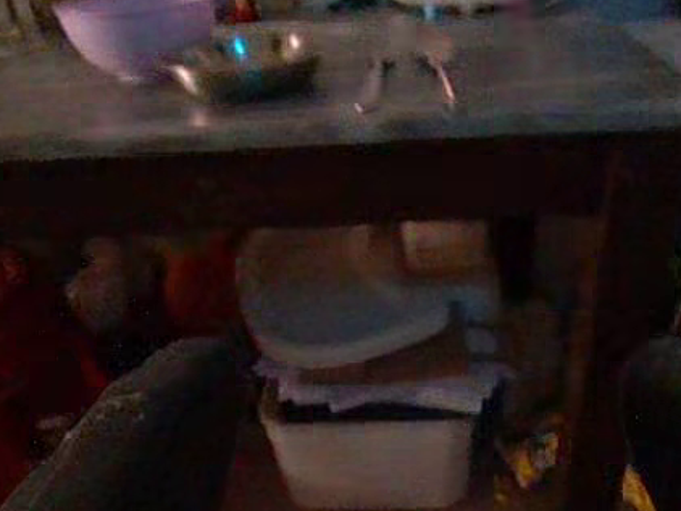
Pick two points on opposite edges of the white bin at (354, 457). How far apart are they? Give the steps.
Actual size ~ 30.1 cm
Edge pixels: (273, 445), (468, 474)
Apparent size = sqrt((468 - 273)**2 + (474 - 445)**2) = 197 px
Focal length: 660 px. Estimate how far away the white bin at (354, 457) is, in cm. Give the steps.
Distance from the camera = focal length * actual size / apparent size = 660 * 30.1 / 197 = 100.8 cm
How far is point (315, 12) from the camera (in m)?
0.856
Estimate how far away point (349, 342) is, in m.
0.904
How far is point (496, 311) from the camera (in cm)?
100.1
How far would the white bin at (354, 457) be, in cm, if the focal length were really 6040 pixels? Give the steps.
Distance from the camera = focal length * actual size / apparent size = 6040 * 30.1 / 197 = 922.9 cm
